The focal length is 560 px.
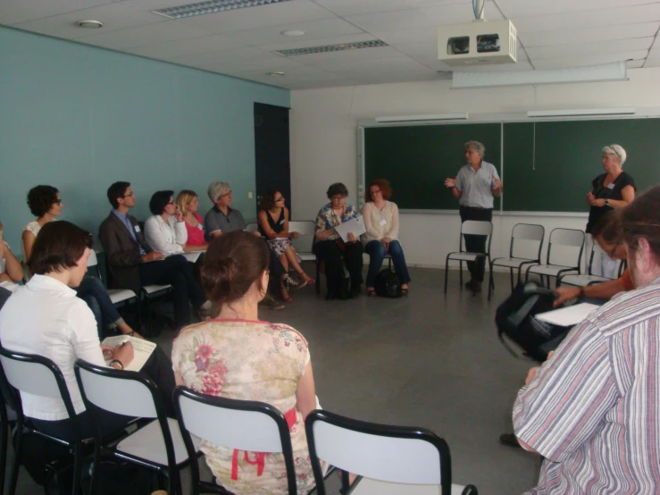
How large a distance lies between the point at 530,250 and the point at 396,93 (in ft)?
9.27

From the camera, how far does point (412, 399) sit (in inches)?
137

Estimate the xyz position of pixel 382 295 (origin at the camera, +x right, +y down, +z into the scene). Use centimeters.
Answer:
(59, 54, 628)

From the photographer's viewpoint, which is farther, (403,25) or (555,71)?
(555,71)

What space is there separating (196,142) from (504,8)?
3.81 meters

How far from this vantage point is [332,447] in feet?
4.83

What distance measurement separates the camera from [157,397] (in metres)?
1.81

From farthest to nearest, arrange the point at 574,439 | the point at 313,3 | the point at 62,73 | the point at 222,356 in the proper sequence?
the point at 62,73, the point at 313,3, the point at 222,356, the point at 574,439

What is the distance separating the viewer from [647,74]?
21.8 feet

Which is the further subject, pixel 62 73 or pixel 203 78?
pixel 203 78

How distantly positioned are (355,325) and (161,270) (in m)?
1.81

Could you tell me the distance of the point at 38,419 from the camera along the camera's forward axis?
7.29ft

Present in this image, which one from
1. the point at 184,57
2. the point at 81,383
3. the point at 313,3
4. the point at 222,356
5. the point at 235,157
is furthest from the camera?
the point at 235,157

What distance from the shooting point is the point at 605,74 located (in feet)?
21.0

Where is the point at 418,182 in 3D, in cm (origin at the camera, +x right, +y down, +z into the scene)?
(124, -91, 784)

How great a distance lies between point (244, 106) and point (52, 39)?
2905 mm

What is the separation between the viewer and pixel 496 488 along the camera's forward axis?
2.51 m

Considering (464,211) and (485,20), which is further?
(464,211)

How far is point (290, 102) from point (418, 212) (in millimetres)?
2588

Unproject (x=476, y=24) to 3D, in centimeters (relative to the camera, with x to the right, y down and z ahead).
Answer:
(102, -156, 392)

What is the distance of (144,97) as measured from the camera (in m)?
5.77

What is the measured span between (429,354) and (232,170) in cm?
395

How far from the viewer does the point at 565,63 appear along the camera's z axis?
6.34 meters
